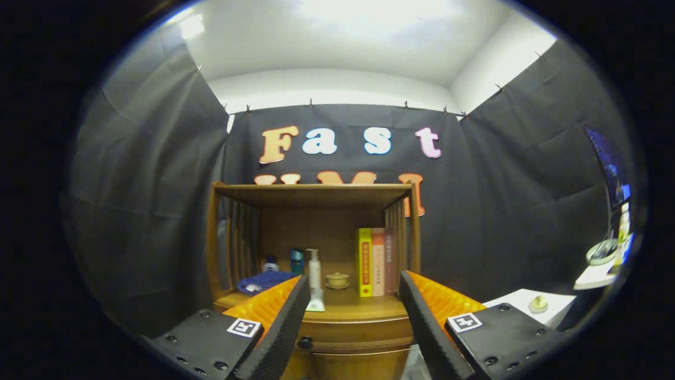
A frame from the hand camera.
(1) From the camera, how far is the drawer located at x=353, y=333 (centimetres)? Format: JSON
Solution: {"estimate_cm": 36.9}
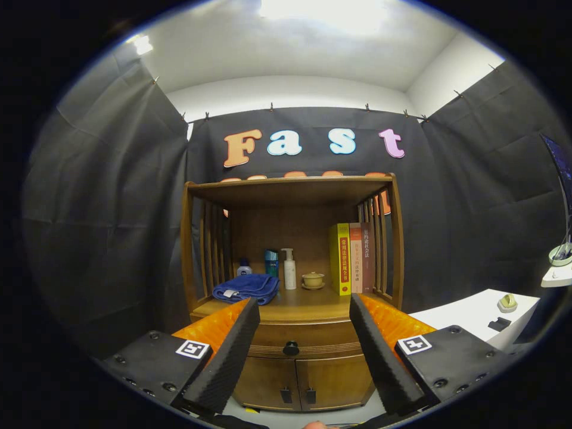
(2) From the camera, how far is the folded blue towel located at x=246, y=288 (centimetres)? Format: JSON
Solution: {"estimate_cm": 56.7}
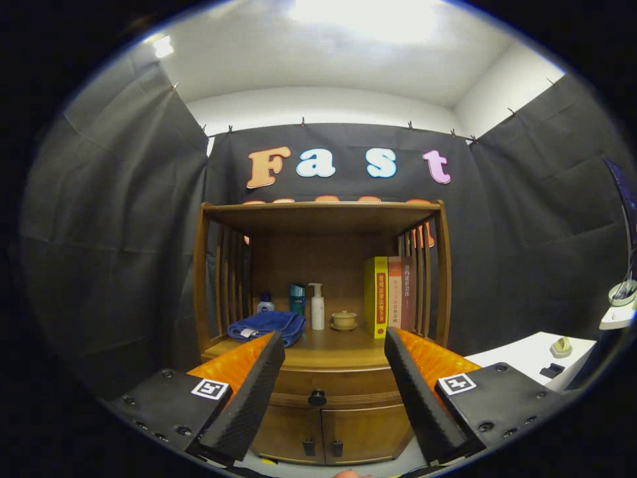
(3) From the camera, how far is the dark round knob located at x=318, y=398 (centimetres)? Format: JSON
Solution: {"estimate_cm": 35.1}
